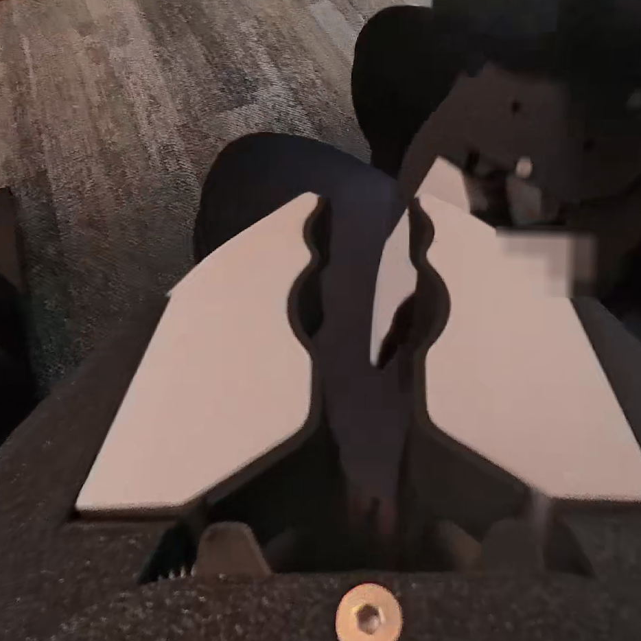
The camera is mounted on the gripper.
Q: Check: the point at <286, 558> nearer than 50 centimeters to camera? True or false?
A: True.
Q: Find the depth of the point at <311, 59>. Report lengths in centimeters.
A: Somewhere near 122.1 centimeters.
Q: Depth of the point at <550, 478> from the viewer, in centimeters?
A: Roughly 6.7 centimeters.
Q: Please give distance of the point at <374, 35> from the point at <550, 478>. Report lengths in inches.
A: Best guess: 16.6 inches.
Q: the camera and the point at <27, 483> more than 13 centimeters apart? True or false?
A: False.
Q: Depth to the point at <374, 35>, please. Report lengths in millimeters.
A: Estimated at 408 millimeters.
